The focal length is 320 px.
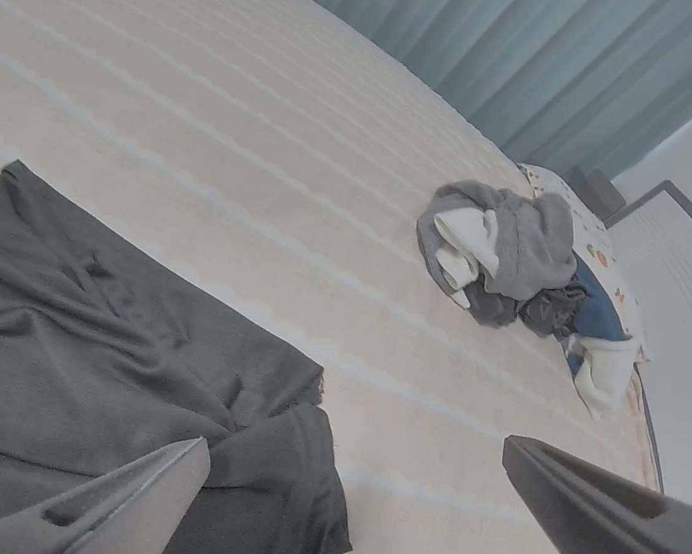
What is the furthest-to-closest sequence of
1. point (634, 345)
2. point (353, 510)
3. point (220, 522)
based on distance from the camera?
point (634, 345), point (353, 510), point (220, 522)

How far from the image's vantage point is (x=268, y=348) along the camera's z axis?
0.649 feet

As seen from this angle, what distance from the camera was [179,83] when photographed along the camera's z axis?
30.7 centimetres

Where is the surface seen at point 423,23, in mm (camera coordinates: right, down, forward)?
(319, -1078, 1135)

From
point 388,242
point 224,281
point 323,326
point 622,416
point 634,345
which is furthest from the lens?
point 622,416

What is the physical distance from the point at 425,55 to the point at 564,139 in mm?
753

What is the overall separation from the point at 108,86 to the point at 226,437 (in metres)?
0.34

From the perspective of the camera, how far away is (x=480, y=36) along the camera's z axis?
1.10 meters

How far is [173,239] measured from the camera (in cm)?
21.6

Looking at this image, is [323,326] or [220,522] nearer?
[220,522]

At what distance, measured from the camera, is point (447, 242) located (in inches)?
14.66

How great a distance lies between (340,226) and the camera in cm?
32.5

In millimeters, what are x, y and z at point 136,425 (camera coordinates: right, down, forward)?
(-104, 73, 134)

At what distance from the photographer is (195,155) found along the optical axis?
0.27 metres

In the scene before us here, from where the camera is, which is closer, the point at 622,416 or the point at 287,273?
the point at 287,273

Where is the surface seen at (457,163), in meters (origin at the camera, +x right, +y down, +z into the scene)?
(0.242, -0.249, 0.660)

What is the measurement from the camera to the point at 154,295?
17.2 centimetres

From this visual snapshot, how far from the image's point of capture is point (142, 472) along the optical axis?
65 millimetres

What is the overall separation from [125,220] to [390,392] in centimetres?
23.9

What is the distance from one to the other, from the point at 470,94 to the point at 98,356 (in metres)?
1.59

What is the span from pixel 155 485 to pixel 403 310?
26.8 cm

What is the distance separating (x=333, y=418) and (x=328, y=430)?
0.100ft

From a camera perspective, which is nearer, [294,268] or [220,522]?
[220,522]
